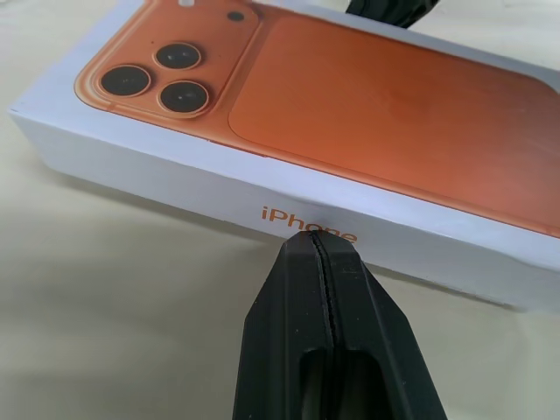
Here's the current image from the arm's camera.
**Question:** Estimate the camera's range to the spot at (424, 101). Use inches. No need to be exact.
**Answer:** 4 in.

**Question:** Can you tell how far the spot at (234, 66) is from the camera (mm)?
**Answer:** 108 mm.

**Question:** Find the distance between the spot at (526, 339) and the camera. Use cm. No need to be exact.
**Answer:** 12 cm.

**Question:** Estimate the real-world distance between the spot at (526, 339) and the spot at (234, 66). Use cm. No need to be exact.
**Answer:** 13 cm.

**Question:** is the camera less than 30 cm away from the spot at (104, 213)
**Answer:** Yep.

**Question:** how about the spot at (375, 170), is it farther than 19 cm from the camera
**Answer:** Nope.

